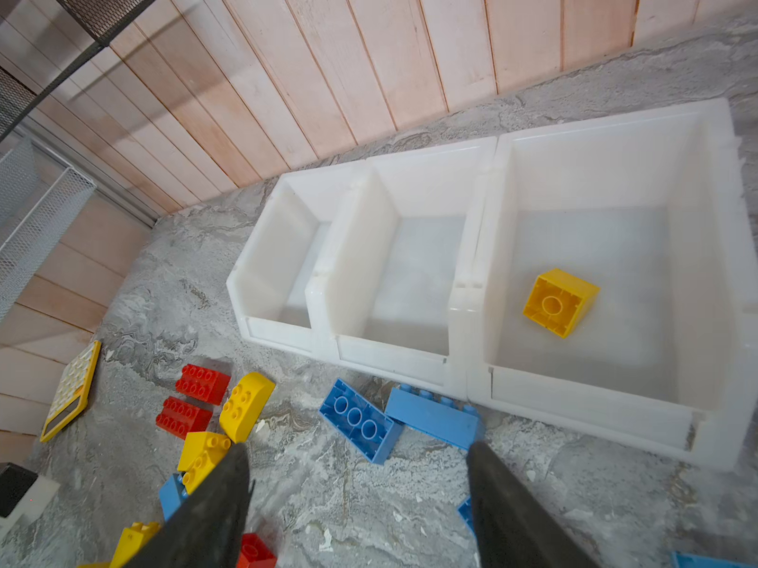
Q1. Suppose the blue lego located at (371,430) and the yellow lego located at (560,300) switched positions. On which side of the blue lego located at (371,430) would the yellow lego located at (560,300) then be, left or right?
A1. left

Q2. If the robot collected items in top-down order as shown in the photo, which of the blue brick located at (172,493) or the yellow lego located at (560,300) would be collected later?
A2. the blue brick

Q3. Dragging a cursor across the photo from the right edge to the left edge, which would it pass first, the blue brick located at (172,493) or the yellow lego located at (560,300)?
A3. the yellow lego

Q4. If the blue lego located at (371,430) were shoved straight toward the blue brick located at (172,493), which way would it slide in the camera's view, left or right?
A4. left

